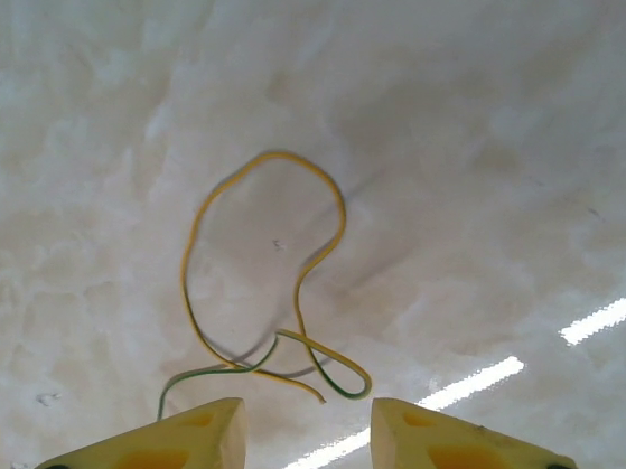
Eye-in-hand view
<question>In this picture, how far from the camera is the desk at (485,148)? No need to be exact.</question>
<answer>~6 inches</answer>
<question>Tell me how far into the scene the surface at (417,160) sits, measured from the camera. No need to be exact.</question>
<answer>~6 inches</answer>
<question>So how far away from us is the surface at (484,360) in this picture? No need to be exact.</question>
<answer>~6 inches</answer>
